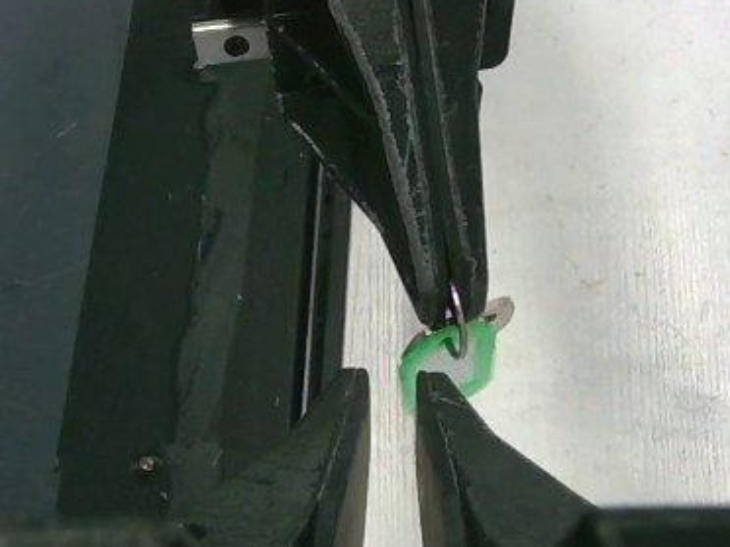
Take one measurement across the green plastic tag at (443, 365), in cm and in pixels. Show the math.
Physical span ~ 2.0 cm
Opposite edges: (400, 378), (493, 352)
Span in pixels = sqrt((493 - 400)**2 + (378 - 352)**2) = 97 px
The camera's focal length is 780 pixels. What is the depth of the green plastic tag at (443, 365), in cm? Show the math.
Depth = focal length * physical span / span in pixels = 780 * 2.0 / 97 = 16.1 cm
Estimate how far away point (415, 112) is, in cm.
14.0
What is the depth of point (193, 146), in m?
0.46
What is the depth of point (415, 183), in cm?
14.1
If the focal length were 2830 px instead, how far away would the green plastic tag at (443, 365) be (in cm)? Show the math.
Depth = focal length * physical span / span in pixels = 2830 * 2.0 / 97 = 58.4 cm
